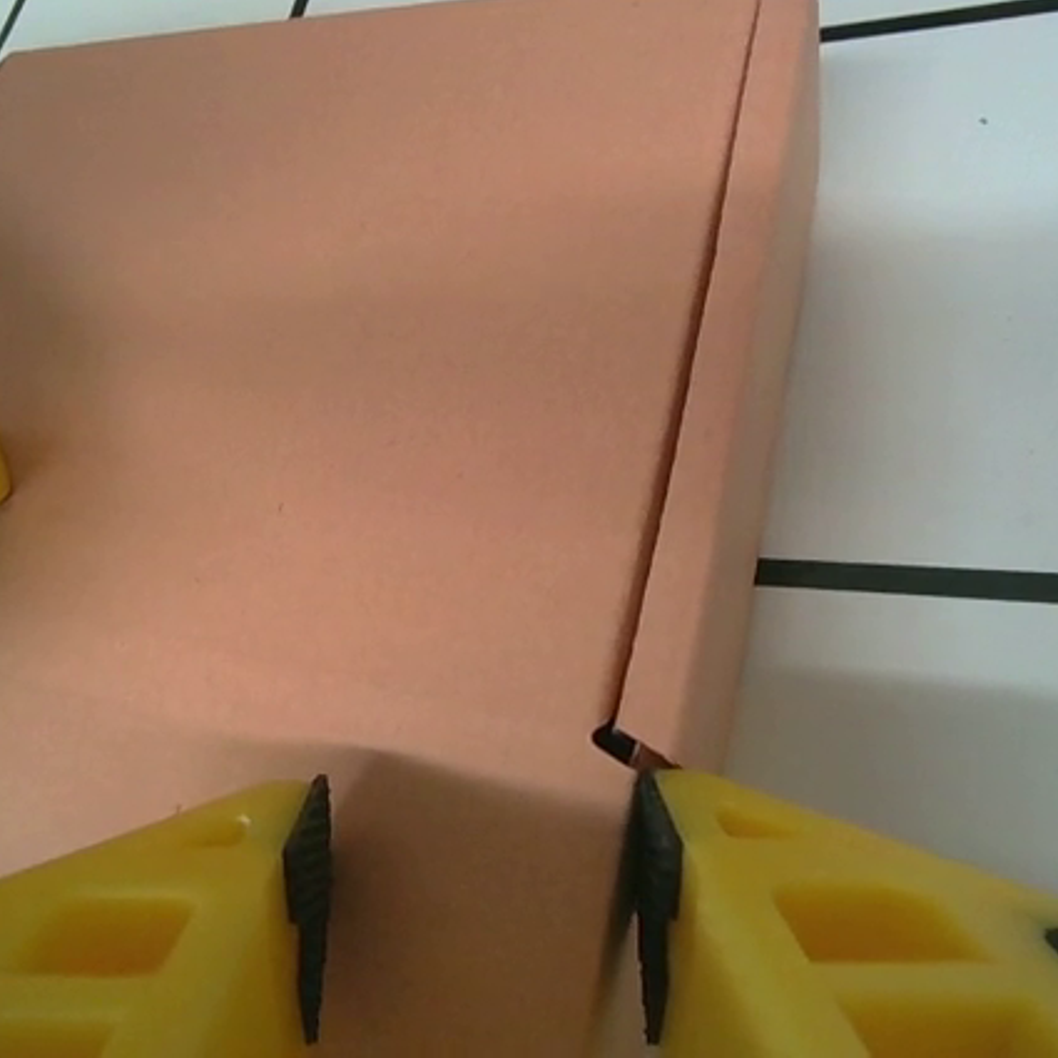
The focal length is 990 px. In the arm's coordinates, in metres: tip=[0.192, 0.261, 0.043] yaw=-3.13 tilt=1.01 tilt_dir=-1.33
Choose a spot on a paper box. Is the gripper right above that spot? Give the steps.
Paper box: at (337, 362)
Spot straight below the gripper: (481, 834)
Offset right in the picture ≈ -0.015 m
Offset up in the picture ≈ 0.056 m
Picture right, in the arm's axes = (cos(yaw), sin(yaw)) = (cos(-3.13), sin(-3.13)) = (-1.000, -0.012)
Picture up, in the arm's axes = (-sin(yaw), cos(yaw)) = (0.012, -1.000)
Move = offset right × picture right + offset up × picture up = -0.015 × (-1.000, -0.012) + 0.056 × (0.012, -1.000) = (0.016, -0.056) m
Target = tip + move = (0.192, 0.261) + (0.016, -0.056) = (0.208, 0.205) m
Length of the move = √(0.016² + (-0.056)²) = 0.058 m
Lined up (within 0.02 m)? 0.058 ≥ 0.02, so no
